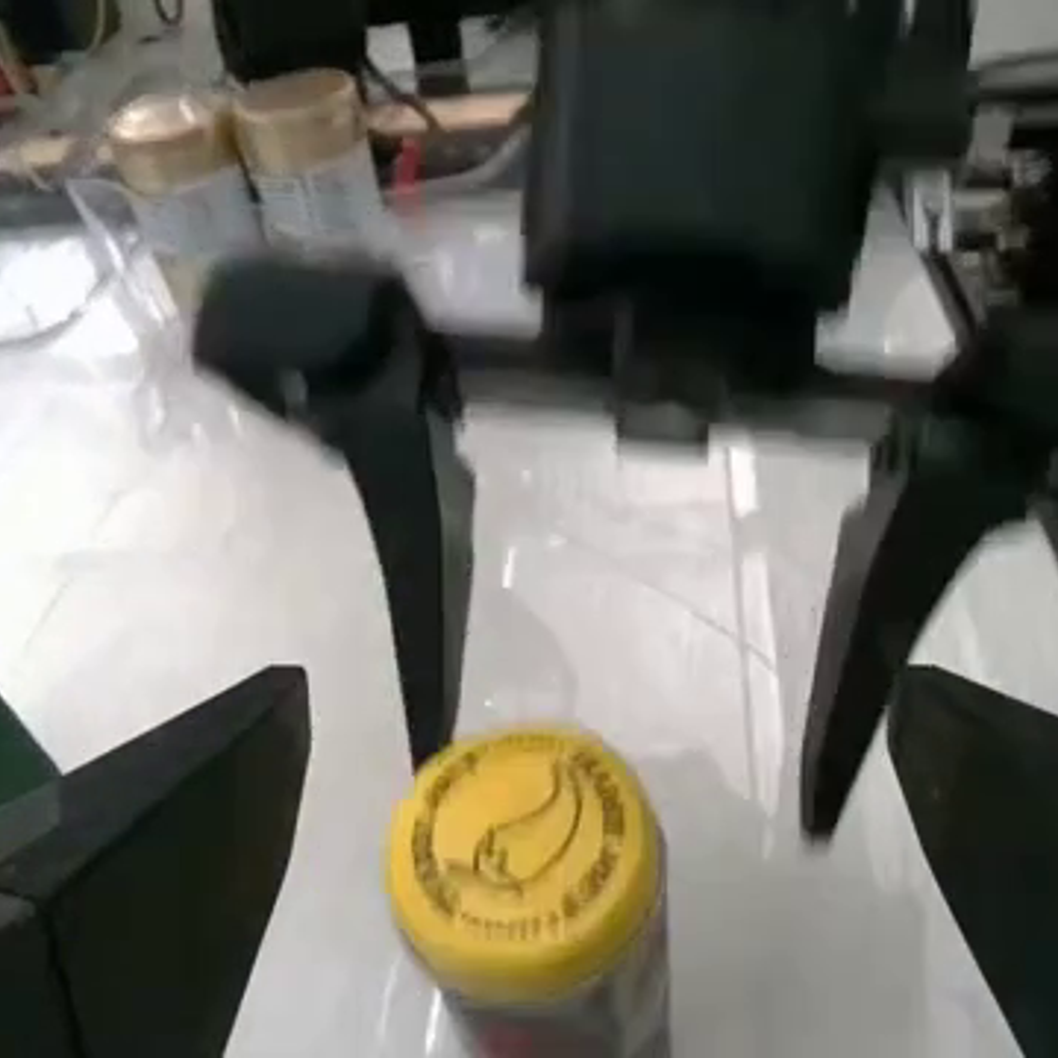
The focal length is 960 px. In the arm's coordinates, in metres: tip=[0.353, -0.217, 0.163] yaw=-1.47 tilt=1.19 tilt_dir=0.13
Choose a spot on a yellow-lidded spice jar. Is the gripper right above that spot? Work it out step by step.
Yellow-lidded spice jar: at (524, 862)
Where the gripper would land: (606, 958)
Gap right in the image ≈ -0.014 m
Gap up in the image ≈ 0.014 m
Image right, in the arm's axes = (cos(yaw), sin(yaw)) = (cos(-1.47), sin(-1.47)) = (0.101, -0.995)
Image up, in the arm's axes = (-sin(yaw), cos(yaw)) = (0.995, 0.101)
Move = gap right · image right + gap up · image up = -0.014 · (0.101, -0.995) + 0.014 · (0.995, 0.101) = (0.013, 0.015) m
Goal = tip + move = (0.353, -0.217) + (0.013, 0.015) = (0.366, -0.202) m
Distance to move = √(0.013² + 0.015²) = 0.01985 m
Lined up (within 0.02 m)? 0.01985 < 0.02, so yes
